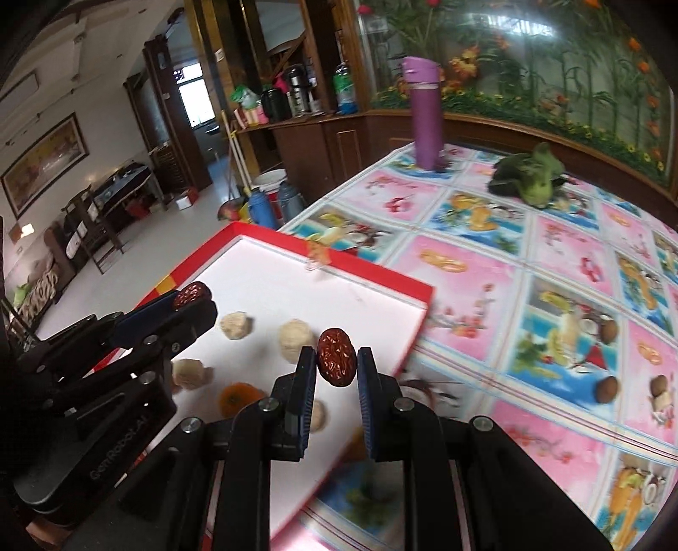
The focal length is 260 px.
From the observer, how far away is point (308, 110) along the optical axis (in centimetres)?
143.0

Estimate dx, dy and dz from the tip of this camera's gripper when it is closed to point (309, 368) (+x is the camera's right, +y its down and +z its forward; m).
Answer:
(-0.012, -0.003, -0.028)

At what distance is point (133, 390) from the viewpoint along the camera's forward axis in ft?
0.210

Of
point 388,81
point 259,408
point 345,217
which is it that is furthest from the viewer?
point 388,81

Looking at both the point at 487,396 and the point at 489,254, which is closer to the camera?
the point at 487,396

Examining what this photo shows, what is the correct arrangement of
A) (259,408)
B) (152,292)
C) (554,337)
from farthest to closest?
(152,292) → (554,337) → (259,408)

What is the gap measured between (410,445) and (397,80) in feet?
4.937

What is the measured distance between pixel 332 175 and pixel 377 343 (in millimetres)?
1437

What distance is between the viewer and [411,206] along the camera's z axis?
1.148 ft

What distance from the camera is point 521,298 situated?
0.679 ft

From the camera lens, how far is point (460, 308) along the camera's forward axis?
0.709 ft

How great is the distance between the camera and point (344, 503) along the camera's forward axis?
4.83 inches

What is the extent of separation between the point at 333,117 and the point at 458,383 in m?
1.442

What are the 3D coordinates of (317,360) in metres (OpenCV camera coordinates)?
(-0.009, 0.035, 0.119)

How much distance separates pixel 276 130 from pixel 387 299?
5.268ft

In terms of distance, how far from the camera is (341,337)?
0.412ft

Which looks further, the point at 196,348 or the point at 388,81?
the point at 388,81

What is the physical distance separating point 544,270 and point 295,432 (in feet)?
0.964

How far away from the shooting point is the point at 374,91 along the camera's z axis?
112.7cm

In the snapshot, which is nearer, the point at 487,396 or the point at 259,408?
the point at 259,408

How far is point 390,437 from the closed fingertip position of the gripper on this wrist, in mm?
63

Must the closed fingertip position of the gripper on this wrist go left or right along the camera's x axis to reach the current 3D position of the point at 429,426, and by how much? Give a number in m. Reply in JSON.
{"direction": "right", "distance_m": 0.027}

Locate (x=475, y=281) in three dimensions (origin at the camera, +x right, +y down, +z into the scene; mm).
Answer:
(139, -5, 234)

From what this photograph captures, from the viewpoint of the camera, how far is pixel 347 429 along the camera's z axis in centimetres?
15.6

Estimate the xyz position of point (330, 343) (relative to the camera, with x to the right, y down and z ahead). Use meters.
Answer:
(-0.003, 0.027, 0.122)

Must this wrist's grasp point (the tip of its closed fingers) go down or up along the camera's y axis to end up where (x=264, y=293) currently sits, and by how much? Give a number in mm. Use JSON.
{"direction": "up", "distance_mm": 29}

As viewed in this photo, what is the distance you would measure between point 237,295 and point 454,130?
4.025 ft
